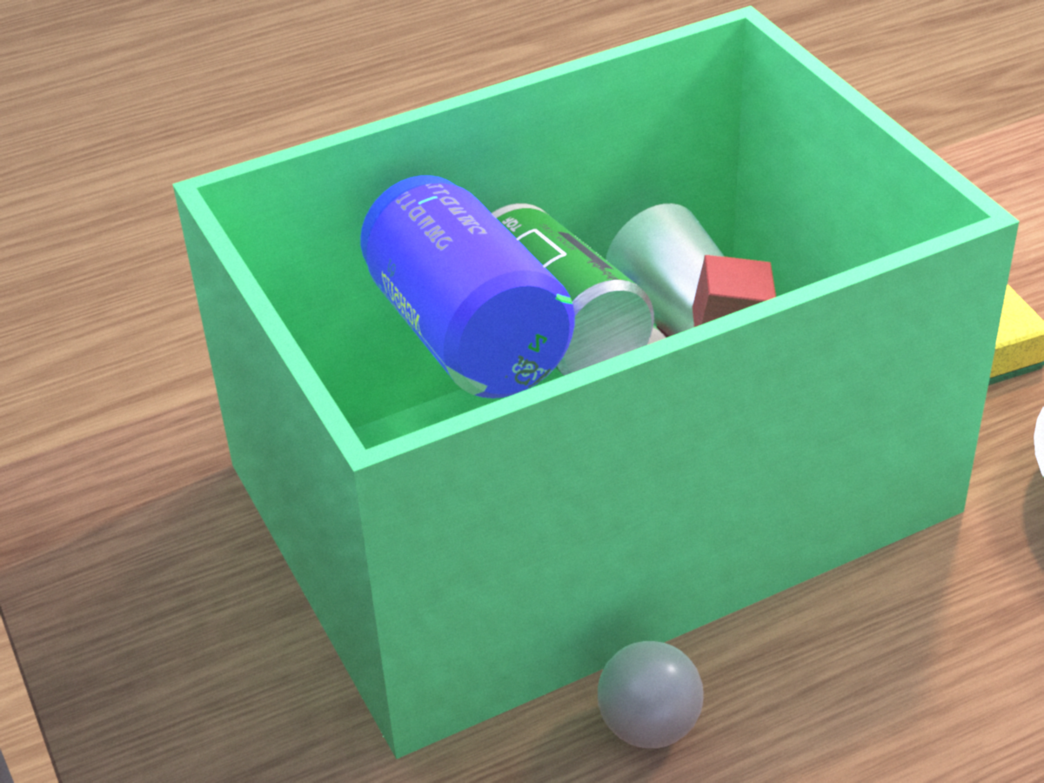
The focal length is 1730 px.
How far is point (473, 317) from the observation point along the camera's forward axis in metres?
0.898

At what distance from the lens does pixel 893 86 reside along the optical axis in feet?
9.202

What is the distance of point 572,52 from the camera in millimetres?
2921

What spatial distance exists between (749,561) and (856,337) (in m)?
0.154

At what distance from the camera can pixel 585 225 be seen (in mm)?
1117

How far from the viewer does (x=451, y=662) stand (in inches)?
35.81

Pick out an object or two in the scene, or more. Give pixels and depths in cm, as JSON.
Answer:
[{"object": "ball", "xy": [650, 694], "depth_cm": 90.0}]

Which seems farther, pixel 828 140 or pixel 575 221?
pixel 575 221

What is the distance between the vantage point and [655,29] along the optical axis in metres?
2.967

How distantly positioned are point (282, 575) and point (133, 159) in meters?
1.822

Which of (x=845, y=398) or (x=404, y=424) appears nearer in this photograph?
(x=845, y=398)

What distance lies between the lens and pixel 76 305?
8.093 ft

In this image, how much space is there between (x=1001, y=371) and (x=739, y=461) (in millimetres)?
296

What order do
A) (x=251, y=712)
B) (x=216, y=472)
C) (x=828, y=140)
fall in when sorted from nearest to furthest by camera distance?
(x=251, y=712) < (x=828, y=140) < (x=216, y=472)

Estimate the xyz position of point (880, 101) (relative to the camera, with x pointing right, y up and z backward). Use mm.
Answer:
(575, 465, -2774)

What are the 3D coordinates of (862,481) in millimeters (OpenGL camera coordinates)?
(194, -51, -986)

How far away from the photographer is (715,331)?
85.3cm

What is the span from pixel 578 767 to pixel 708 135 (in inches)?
16.68
